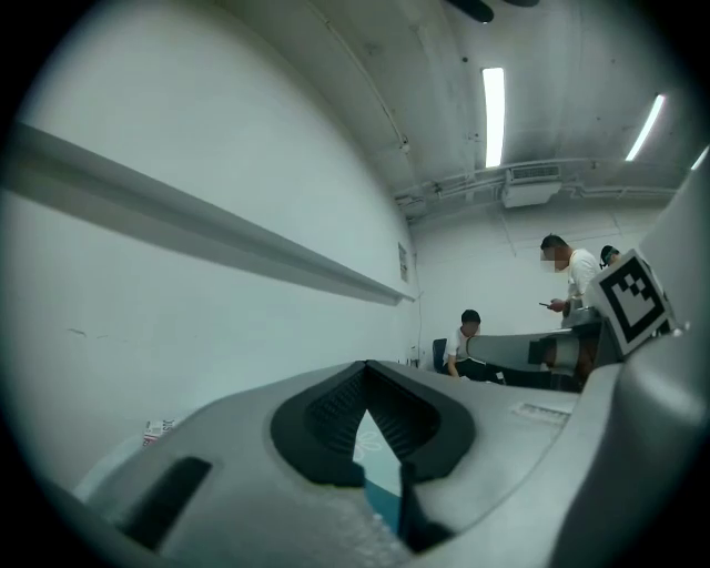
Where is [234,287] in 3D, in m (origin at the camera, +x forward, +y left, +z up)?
(0.655, 0.550, -0.025)

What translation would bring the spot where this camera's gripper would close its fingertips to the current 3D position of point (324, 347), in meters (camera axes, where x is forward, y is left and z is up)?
(0.955, 0.225, -0.386)

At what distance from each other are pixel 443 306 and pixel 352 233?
2.086 m

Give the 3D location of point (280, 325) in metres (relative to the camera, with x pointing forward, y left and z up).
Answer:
(0.824, 0.406, -0.229)

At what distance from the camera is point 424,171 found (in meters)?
2.112

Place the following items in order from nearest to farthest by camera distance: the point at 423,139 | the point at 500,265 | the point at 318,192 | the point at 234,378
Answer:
the point at 234,378 < the point at 318,192 < the point at 423,139 < the point at 500,265

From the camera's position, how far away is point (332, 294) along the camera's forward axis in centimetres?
122.4

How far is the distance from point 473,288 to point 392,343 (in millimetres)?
1614

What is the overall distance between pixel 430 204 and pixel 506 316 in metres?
2.268

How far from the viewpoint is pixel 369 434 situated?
42.3 cm

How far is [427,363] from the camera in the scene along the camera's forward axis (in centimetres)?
243.0

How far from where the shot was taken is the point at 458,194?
2.459 meters

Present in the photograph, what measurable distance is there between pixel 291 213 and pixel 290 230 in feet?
0.317

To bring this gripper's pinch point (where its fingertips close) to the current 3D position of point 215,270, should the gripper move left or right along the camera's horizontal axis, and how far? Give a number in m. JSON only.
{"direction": "left", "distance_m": 0.613}

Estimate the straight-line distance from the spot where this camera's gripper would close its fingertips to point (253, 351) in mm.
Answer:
792

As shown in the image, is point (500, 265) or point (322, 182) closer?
point (322, 182)

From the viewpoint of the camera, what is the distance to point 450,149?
66.88 inches

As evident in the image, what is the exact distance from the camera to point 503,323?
2030mm

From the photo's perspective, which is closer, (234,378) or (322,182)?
(234,378)

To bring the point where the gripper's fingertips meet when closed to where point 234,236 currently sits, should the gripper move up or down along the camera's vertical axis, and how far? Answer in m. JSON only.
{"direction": "up", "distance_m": 0.269}

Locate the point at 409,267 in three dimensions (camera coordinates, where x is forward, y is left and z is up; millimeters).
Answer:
(2620, -854, 233)

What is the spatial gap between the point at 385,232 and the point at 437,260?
1386mm

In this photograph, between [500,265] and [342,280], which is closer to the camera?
[342,280]

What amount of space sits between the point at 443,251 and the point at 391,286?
160.7 cm

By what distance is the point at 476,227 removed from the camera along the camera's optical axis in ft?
8.211

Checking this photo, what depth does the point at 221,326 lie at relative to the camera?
0.575 m

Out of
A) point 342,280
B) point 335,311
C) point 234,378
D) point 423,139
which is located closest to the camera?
point 234,378
